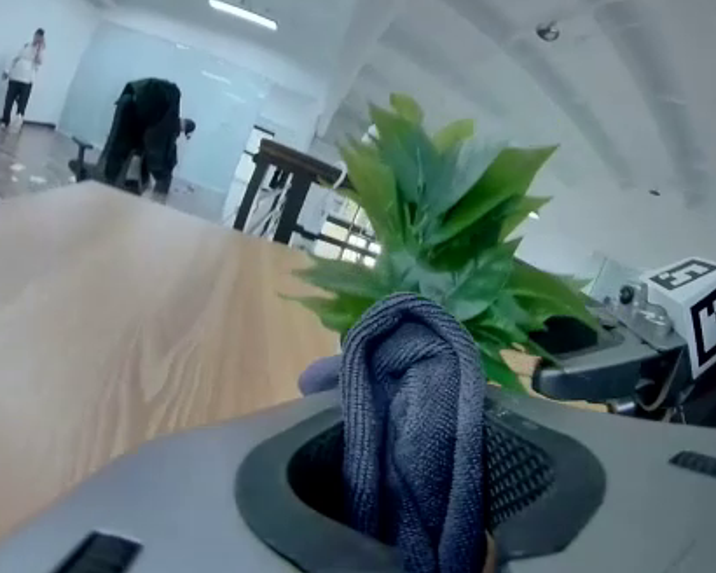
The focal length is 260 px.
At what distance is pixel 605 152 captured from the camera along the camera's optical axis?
2.852 metres

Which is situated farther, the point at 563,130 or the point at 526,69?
the point at 563,130

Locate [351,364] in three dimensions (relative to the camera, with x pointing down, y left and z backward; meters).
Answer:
(0.025, 0.002, -0.087)

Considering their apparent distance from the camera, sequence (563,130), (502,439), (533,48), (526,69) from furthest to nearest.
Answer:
(563,130)
(526,69)
(533,48)
(502,439)

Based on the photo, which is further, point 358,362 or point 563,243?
point 563,243

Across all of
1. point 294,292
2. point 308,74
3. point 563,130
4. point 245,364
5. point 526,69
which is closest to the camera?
point 245,364

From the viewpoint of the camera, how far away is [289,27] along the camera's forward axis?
3.285 meters

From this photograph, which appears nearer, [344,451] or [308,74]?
[344,451]

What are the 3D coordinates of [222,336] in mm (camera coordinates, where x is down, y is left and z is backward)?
(59, 159, -305)

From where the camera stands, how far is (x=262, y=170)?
828mm

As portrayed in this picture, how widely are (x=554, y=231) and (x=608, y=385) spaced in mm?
6227

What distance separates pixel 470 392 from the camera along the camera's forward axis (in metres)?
0.077

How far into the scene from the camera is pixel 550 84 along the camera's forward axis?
2.325m

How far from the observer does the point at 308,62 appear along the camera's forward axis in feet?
12.168

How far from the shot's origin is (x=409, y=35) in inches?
107.79

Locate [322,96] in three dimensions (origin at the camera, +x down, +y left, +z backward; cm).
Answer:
(-333.5, 77.0, -408.8)

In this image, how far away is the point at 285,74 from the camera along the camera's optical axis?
149.23 inches

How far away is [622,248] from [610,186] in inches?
52.50

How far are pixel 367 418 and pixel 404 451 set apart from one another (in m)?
0.018

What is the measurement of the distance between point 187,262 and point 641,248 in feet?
21.155

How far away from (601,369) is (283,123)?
5317 mm

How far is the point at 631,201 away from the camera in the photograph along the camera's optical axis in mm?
3206

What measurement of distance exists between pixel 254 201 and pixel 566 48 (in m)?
3.608
